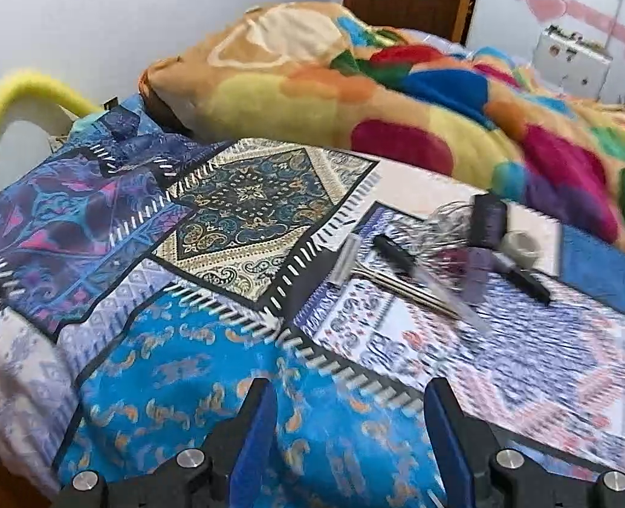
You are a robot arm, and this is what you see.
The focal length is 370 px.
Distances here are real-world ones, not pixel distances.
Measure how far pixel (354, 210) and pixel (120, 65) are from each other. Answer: 1230 mm
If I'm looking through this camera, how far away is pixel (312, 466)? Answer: 191 mm
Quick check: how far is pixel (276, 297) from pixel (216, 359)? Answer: 67 mm
